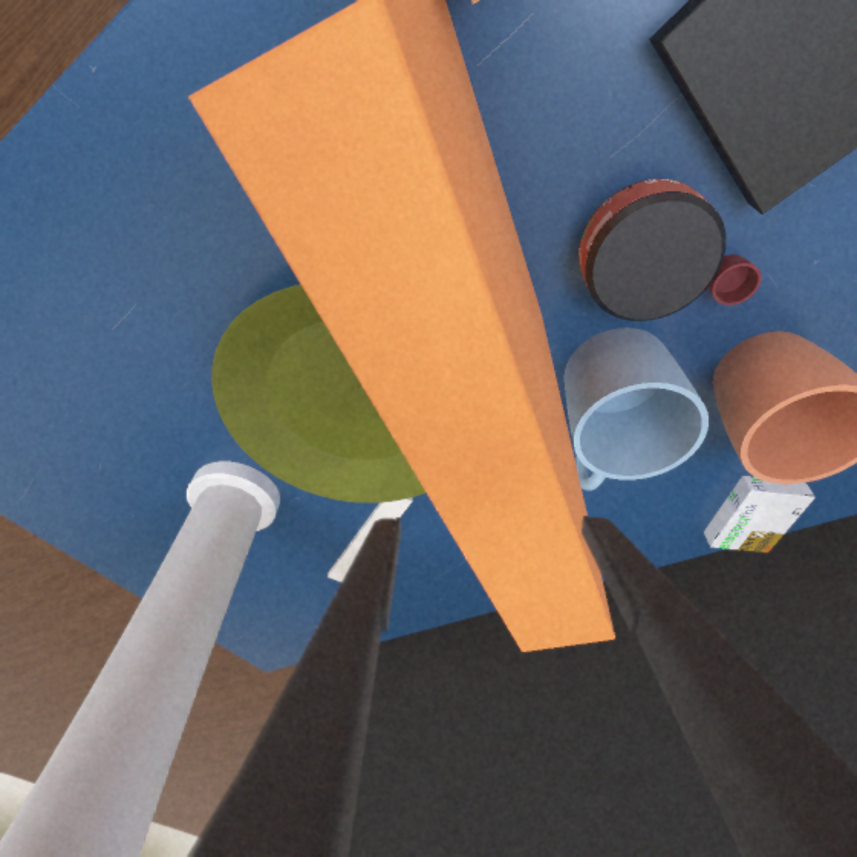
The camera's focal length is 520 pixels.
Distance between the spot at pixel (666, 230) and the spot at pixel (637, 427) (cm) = 16
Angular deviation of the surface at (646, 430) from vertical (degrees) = 3
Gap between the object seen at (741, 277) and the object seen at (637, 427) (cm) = 5
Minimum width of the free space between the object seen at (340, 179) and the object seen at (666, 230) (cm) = 3
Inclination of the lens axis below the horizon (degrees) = 49
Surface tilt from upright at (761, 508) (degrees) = 90
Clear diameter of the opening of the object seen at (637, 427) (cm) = 8
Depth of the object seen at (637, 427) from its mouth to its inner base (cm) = 7
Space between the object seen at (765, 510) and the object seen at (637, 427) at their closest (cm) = 14
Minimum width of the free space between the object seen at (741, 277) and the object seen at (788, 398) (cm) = 4
